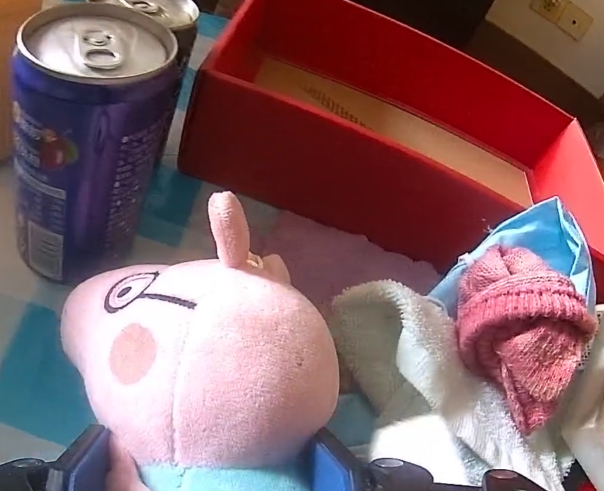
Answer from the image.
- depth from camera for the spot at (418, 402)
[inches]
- Looks like 7.0 inches.
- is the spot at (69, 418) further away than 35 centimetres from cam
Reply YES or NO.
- NO
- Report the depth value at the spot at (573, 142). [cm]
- Close to 38.7 centimetres.
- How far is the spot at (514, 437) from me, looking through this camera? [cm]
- Estimated at 18.2 centimetres.
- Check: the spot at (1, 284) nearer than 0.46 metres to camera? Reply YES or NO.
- YES
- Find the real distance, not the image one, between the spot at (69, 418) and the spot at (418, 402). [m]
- ~0.128 metres
